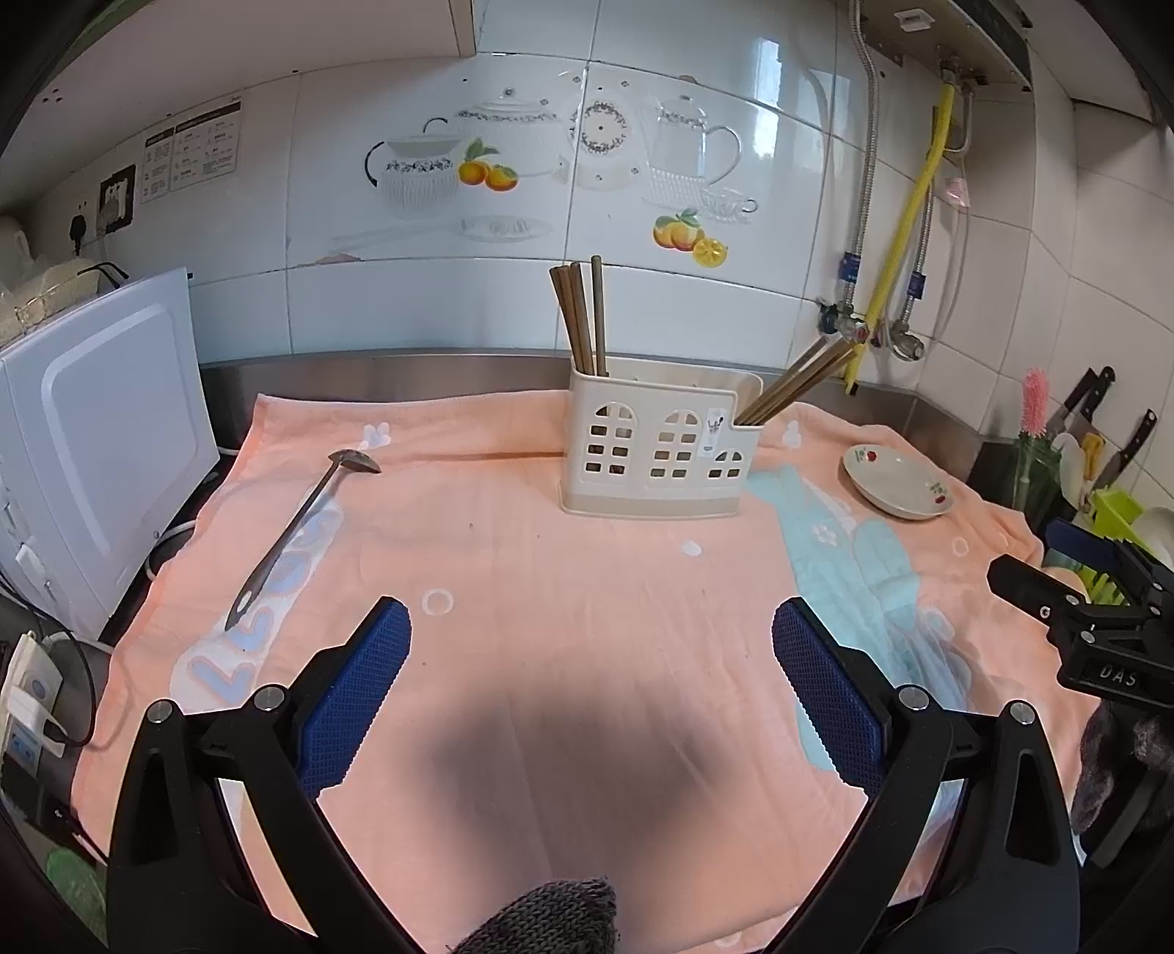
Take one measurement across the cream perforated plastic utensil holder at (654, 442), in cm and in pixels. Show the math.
True span ~ 15.5 cm
Edges: (656, 517), (670, 363)
Apparent span = sqrt((670 - 656)**2 + (517 - 363)**2) = 155 px
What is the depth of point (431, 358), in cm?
47.2
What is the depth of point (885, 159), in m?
0.43
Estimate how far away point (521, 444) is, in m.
0.51
